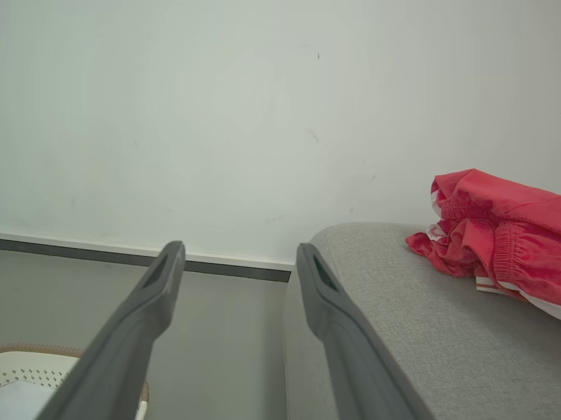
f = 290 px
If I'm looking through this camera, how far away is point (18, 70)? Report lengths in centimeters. 59.6 cm
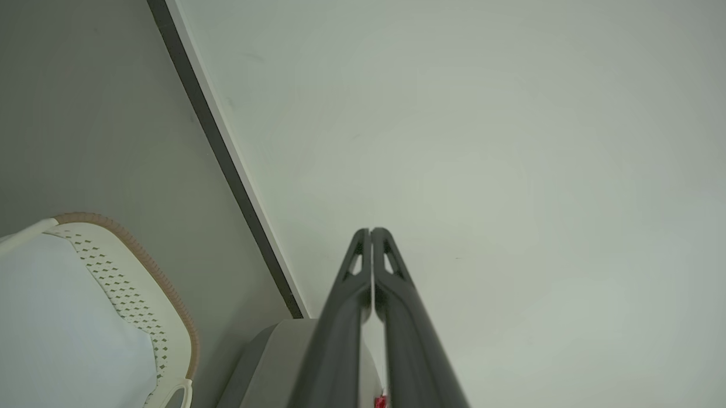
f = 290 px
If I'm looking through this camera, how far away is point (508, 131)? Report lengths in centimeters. 65.5 cm
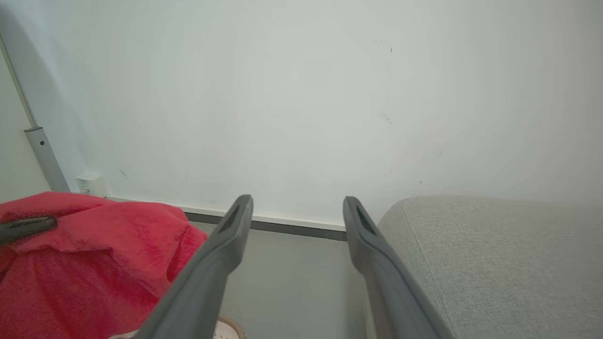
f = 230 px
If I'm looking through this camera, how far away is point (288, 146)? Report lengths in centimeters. 69.5 cm
